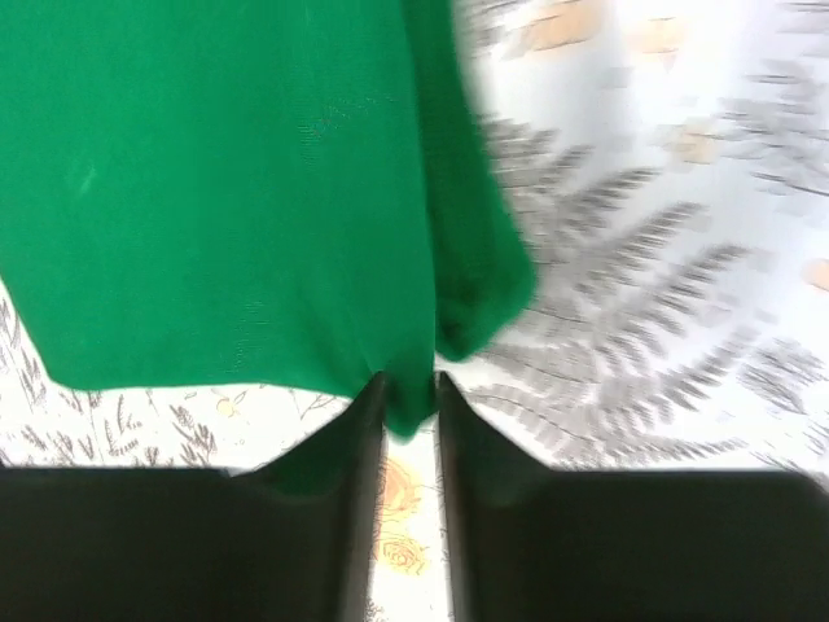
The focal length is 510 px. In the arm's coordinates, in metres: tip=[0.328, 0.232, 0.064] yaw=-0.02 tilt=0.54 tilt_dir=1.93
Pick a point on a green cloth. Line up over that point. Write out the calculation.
Green cloth: at (249, 188)
Where the gripper would land: (426, 350)
Gap right in the picture ≈ -0.062 m
Gap up in the picture ≈ 0.050 m
Picture right, in the arm's axes = (cos(yaw), sin(yaw)) = (cos(-0.02), sin(-0.02)) = (1.000, -0.020)
Picture up, in the arm's axes = (-sin(yaw), cos(yaw)) = (0.020, 1.000)
Move = gap right × picture right + gap up × picture up = -0.062 × (1.000, -0.020) + 0.050 × (0.020, 1.000) = (-0.061, 0.051) m
Target = tip + move = (0.328, 0.232) + (-0.061, 0.051) = (0.267, 0.283) m
Distance to move = √((-0.061)² + 0.051²) = 0.080 m
Lined up before moving (within 0.02 m)? 0.080 ≥ 0.02, so no
